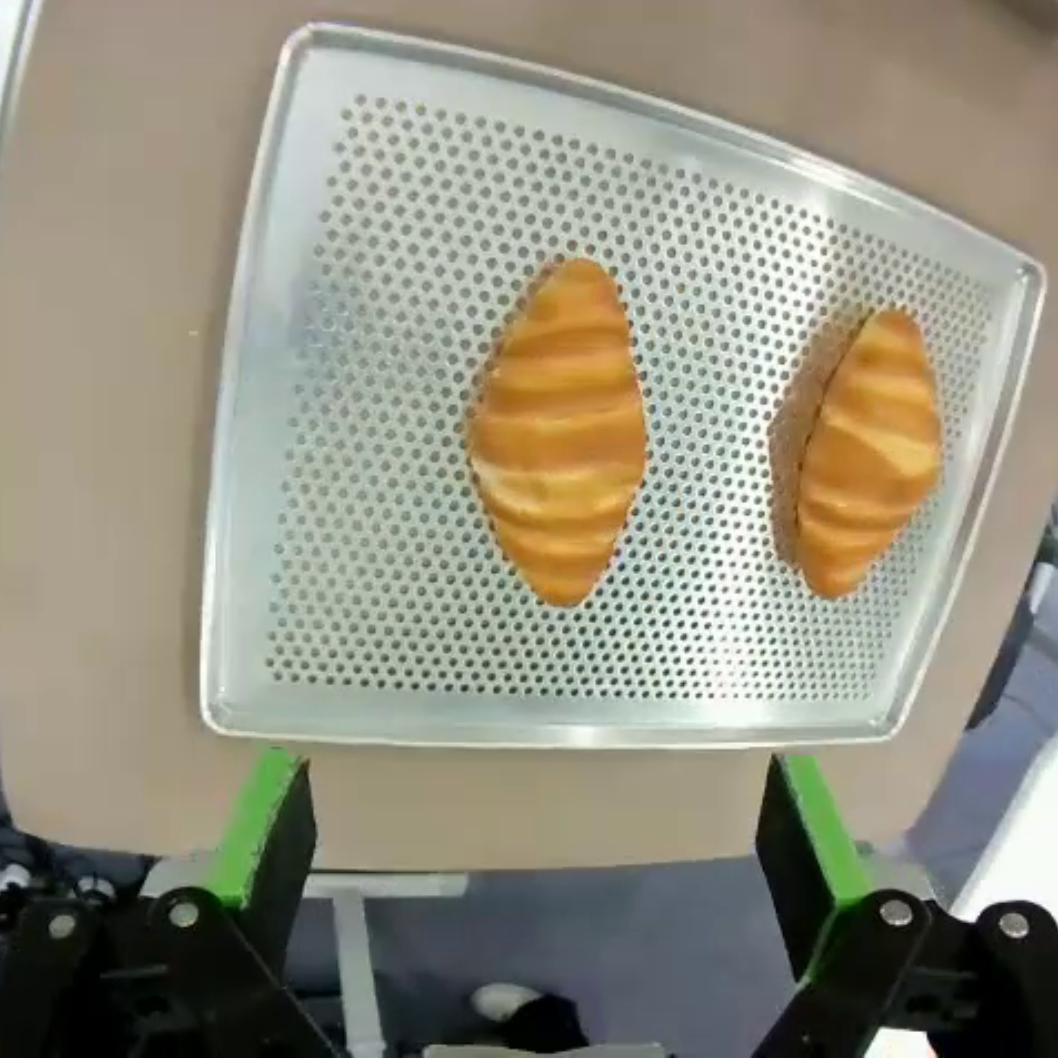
### Longest visible extent of the bread at <559, 418>?
Options: 0.12 meters | 0.26 meters
0.12 meters

### Grasp planning: width of the bread at <559, 418>?
Options: 0.15 meters | 0.07 meters | 0.03 meters | 0.30 meters
0.07 meters

### Compute the depth of the perforated tray in camera coordinates.
Options: 0.30 meters | 0.50 meters | 0.18 meters | 0.83 meters
0.30 meters

